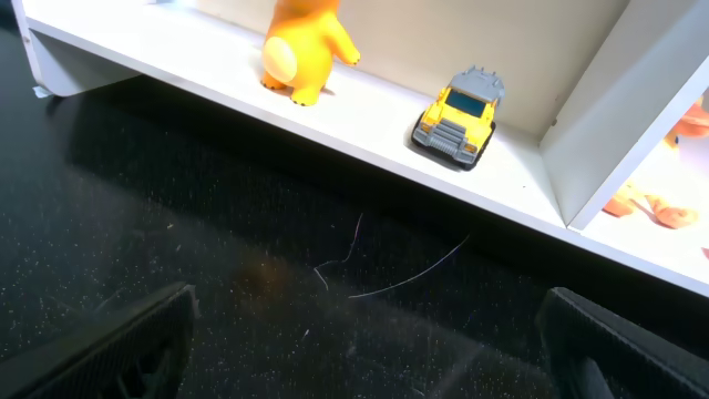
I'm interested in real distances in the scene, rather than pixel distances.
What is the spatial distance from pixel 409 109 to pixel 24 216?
14.27 inches

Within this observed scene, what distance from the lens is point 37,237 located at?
10.38 inches

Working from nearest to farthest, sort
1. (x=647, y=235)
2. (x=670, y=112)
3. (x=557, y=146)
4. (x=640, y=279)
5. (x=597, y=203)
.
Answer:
(x=670, y=112) → (x=597, y=203) → (x=647, y=235) → (x=557, y=146) → (x=640, y=279)

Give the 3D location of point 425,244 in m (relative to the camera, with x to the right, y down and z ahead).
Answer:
(0.082, 0.045, 0.370)

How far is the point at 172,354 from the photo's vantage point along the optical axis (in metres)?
0.088

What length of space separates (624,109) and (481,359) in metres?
0.223

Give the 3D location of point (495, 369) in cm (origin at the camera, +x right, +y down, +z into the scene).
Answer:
(11.4, 13.0, 27.4)

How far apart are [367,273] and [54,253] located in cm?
23.9

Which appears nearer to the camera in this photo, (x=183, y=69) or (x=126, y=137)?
(x=183, y=69)

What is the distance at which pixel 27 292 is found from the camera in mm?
231

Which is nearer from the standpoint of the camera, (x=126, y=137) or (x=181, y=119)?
(x=126, y=137)

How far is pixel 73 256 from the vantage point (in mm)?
259

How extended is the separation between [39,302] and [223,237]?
0.126 meters

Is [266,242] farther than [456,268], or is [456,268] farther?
[456,268]

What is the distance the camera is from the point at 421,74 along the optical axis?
0.442 meters

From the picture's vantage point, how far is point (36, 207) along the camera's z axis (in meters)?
0.284

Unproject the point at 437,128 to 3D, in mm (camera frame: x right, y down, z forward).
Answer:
(75, -60, 297)

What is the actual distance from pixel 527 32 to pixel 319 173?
0.272m

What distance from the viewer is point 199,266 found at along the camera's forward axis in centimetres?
28.0

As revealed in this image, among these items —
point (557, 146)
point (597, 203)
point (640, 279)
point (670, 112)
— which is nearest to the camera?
point (670, 112)

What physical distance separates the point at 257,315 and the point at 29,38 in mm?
371

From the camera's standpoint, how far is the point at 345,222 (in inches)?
14.37

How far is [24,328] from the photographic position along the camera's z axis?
8.43 inches
